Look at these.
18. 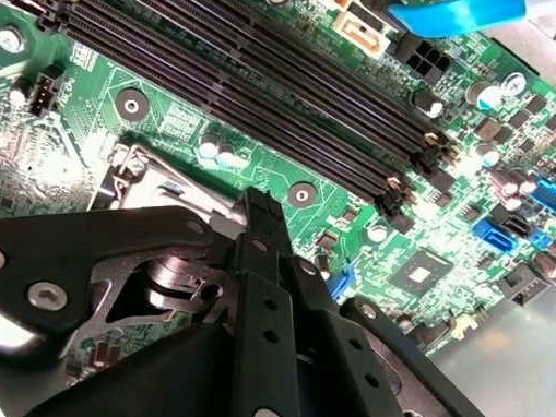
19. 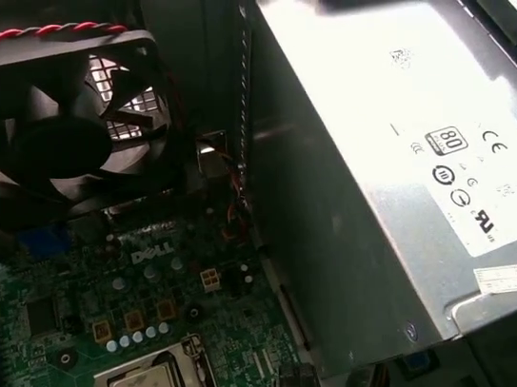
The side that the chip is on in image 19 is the left.
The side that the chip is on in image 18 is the right.
